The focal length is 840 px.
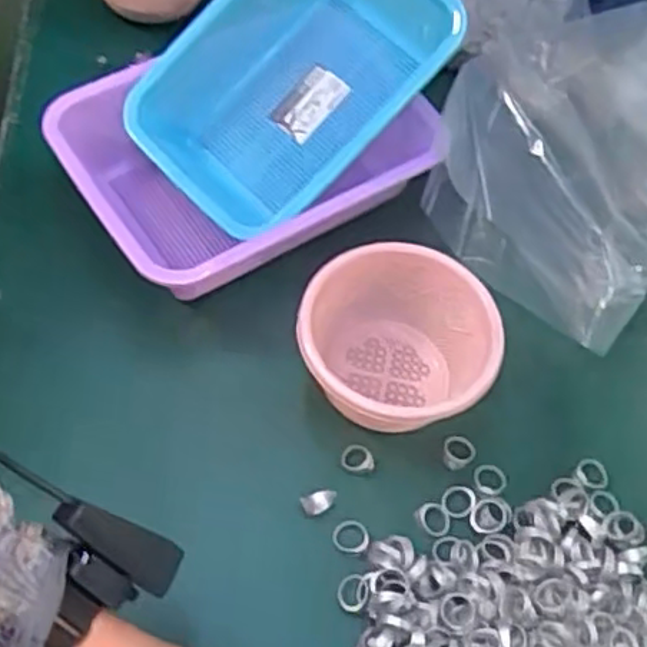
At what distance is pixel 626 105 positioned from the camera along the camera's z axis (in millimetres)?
805

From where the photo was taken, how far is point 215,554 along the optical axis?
0.63 m

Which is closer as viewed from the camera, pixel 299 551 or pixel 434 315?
pixel 299 551

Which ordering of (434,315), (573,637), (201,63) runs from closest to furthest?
(573,637), (434,315), (201,63)

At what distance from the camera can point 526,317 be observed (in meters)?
0.74

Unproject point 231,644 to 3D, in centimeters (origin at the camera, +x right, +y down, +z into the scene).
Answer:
(-6.6, 22.8, 59.0)

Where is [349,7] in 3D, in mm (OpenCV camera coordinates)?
(24, -287, 781)

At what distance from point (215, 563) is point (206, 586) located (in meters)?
0.02

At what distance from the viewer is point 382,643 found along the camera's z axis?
57.3 centimetres

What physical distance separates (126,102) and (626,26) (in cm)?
46.1

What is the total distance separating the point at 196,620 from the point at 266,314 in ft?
0.82

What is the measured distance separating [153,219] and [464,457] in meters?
0.35

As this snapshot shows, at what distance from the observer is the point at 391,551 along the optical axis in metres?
0.60

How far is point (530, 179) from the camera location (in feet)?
2.46

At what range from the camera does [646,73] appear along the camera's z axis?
0.81 metres

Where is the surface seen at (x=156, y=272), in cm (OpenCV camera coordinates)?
(-12.8, -3.9, 64.8)

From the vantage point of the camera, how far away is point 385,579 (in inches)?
23.86

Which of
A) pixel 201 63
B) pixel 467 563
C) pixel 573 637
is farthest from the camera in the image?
pixel 201 63

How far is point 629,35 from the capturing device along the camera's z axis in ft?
2.60

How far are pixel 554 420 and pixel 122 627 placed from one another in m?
0.40

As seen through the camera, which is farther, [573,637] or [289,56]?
[289,56]

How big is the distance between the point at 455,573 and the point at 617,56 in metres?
0.50

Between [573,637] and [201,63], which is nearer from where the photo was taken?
[573,637]
